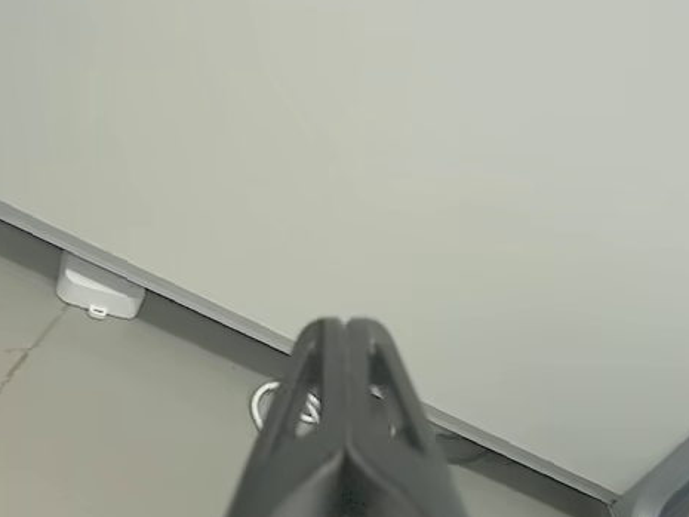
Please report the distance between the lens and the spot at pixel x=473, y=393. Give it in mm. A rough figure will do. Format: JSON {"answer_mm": 857}
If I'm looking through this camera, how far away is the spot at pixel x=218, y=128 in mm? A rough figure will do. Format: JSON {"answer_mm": 715}
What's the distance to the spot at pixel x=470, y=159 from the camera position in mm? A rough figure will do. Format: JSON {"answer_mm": 710}
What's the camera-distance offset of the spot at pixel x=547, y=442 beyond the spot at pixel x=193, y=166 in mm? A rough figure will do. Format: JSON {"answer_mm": 148}
